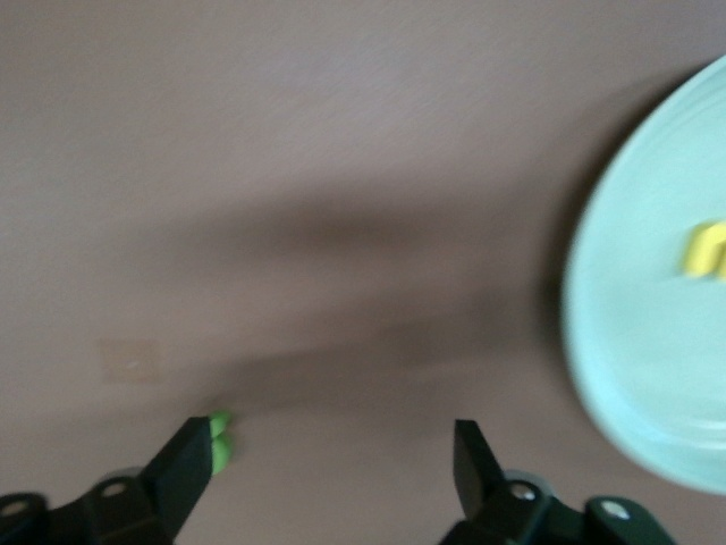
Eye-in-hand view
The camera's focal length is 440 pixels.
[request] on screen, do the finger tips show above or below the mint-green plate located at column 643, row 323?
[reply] below
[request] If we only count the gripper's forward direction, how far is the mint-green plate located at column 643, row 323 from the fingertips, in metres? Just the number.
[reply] 0.037
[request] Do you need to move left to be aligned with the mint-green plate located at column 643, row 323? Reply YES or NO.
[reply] NO
